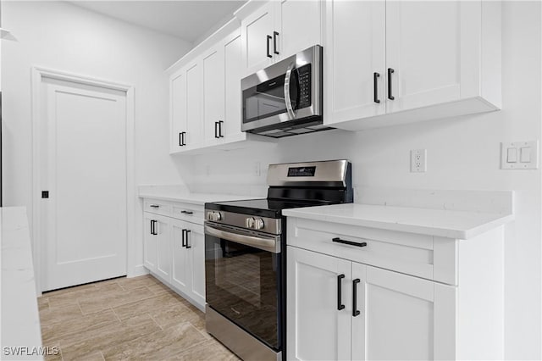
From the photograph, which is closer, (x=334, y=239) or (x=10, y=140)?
(x=334, y=239)

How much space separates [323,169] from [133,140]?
2344mm

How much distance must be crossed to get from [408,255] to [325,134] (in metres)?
1.20

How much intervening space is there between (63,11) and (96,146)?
1.30 m

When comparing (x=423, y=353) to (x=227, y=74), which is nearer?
(x=423, y=353)

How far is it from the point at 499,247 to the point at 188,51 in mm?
3731

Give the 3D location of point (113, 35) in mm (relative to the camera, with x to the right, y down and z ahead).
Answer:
(-1655, -1530, 3359)

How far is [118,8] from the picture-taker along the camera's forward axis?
3139 mm

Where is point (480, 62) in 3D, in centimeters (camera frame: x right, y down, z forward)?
(79, -45, 121)

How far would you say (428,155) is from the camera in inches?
65.1

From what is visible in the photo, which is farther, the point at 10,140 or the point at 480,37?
the point at 10,140

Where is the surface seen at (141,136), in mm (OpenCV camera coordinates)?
(-1442, -484, 3537)

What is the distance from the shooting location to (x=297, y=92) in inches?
73.2

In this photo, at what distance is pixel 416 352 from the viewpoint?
1120mm

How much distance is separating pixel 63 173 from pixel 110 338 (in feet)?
5.76

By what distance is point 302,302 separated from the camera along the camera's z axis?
1.53m

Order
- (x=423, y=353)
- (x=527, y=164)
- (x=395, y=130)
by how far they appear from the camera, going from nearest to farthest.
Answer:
(x=423, y=353)
(x=527, y=164)
(x=395, y=130)

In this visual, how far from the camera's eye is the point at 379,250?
1224 millimetres

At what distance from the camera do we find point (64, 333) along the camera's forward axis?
220cm

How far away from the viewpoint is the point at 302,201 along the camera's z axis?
7.14ft

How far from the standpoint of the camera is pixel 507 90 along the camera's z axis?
141cm

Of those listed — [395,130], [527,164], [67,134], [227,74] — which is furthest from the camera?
[67,134]

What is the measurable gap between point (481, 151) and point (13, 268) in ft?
5.64
